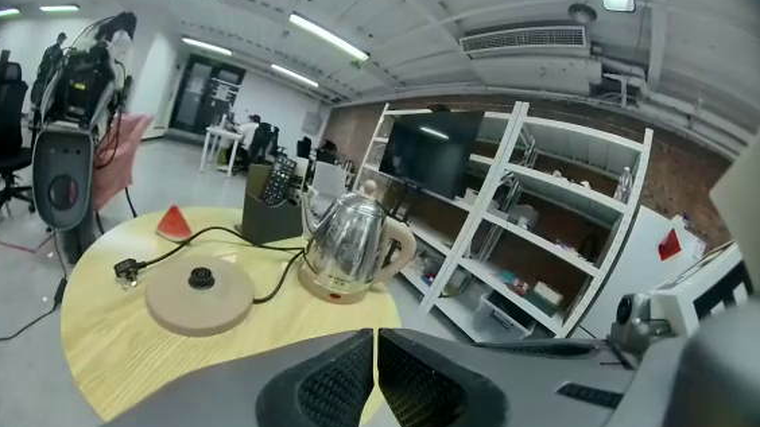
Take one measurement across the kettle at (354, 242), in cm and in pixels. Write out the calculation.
Real size ≈ 21.0 cm
Edges: (304, 253), (411, 231)
Apparent size = sqrt((411 - 304)^2 + (253 - 231)^2) = 109 px
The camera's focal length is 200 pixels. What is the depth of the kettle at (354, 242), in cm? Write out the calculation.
Distance from the camera = focal length * real size / apparent size = 200 * 21.0 / 109 = 38.5 cm
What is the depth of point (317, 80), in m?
4.44
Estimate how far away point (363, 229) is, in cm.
36.0
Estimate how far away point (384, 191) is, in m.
2.59
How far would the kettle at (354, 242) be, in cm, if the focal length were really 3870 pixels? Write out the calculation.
Distance from the camera = focal length * real size / apparent size = 3870 * 21.0 / 109 = 745.6 cm
